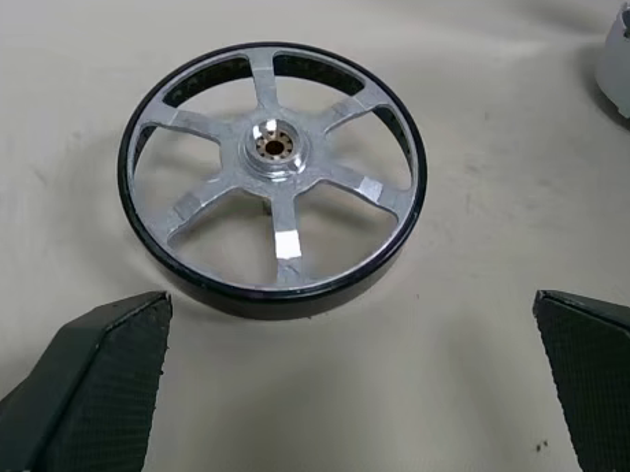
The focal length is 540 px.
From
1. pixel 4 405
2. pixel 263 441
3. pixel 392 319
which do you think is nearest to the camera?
pixel 4 405

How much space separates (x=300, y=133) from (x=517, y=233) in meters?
0.074

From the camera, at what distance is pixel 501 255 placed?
15.9cm

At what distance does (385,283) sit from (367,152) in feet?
0.183

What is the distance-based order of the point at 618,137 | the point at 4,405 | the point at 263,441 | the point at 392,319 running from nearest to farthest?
the point at 4,405 < the point at 263,441 < the point at 392,319 < the point at 618,137

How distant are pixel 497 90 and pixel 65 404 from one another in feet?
0.672

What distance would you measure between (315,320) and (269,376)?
0.068 ft

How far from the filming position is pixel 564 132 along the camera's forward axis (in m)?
0.204

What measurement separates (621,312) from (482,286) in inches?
2.74

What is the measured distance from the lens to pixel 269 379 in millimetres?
129

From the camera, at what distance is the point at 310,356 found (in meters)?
0.135

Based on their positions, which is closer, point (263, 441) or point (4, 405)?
point (4, 405)

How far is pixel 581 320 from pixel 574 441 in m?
0.020

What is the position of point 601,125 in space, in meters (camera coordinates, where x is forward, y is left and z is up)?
(0.209, -0.111, 0.043)

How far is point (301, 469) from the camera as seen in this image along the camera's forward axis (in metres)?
0.115

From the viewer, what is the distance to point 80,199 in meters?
0.164

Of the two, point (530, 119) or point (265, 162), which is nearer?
point (265, 162)

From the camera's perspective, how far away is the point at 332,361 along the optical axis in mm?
134

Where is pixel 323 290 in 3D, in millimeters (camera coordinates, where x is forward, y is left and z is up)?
(135, -2, -14)

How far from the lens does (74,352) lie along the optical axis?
69 millimetres

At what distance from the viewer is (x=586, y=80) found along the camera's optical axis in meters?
0.231

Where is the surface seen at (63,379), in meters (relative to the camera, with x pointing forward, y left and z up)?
(0.063, 0.030, -0.017)
